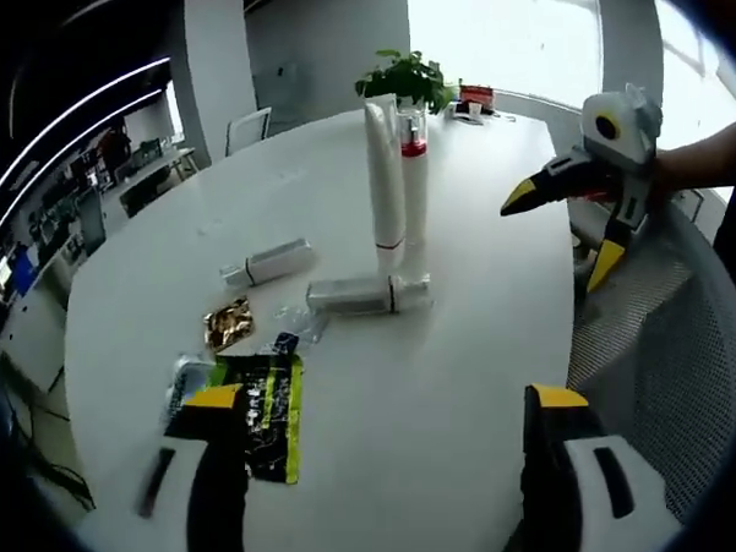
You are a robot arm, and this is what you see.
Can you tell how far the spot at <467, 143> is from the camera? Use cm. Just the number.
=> 68.4
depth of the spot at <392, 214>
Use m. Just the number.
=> 0.252
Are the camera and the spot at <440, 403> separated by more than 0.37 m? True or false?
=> False.
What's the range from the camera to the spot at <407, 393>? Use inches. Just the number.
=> 7.7
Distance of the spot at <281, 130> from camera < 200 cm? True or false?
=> False.
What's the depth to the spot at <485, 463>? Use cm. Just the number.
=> 14.2
